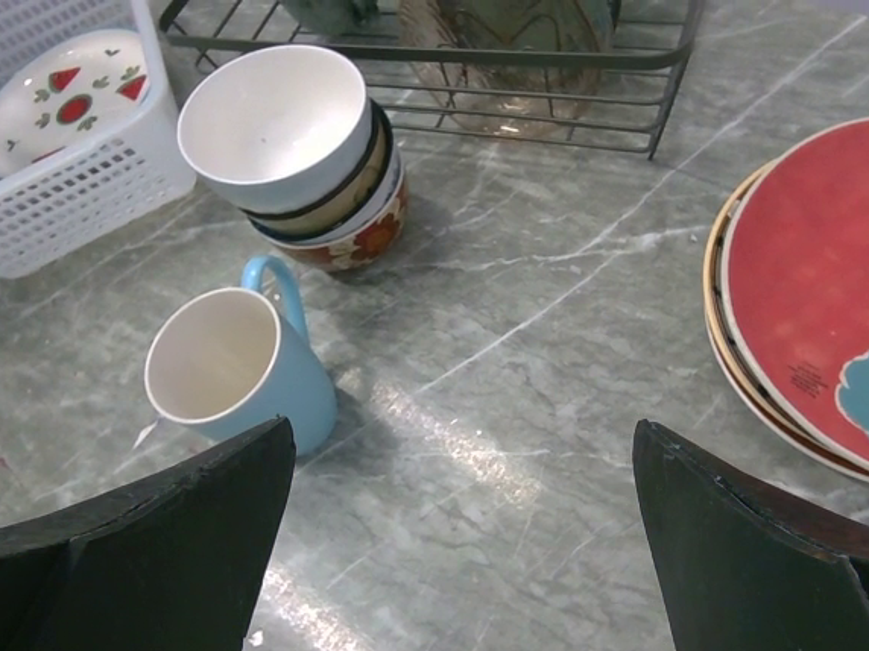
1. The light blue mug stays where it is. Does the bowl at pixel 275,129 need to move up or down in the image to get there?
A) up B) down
B
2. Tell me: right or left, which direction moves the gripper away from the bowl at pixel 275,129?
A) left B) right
B
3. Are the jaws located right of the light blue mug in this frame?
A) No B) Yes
B
